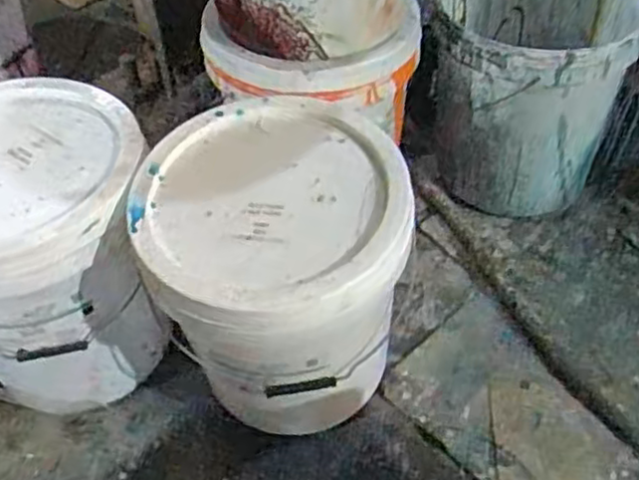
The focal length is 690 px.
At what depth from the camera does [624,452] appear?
90.6 cm

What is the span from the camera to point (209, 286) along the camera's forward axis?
0.688m

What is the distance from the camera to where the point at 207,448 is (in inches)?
38.04

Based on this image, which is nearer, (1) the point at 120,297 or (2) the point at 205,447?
(1) the point at 120,297

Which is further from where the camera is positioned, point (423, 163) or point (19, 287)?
point (423, 163)

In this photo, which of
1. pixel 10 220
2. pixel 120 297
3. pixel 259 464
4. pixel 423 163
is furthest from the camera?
pixel 423 163

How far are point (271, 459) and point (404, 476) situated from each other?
17.9cm

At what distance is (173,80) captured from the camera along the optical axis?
1279 millimetres

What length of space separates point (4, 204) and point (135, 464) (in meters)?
0.400

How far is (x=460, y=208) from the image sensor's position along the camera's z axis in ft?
3.955

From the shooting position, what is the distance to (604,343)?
1.033 m

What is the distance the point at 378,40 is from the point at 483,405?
51.4 cm

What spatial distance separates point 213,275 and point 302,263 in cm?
9.0

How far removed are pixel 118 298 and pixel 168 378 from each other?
0.215 m

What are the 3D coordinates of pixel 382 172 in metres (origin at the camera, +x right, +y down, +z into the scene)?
(0.071, -0.075, 0.768)

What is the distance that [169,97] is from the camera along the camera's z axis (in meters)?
1.310

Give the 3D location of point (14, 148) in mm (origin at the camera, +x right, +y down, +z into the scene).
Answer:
(-372, -111, 842)

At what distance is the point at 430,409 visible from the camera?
3.198 feet

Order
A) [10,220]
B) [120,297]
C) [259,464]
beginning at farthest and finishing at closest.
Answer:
[259,464] → [120,297] → [10,220]

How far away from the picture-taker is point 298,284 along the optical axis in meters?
0.679

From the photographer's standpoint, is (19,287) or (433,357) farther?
(433,357)

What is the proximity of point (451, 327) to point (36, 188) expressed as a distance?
0.619 metres

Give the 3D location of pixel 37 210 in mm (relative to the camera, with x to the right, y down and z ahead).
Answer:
(-315, -33, 777)
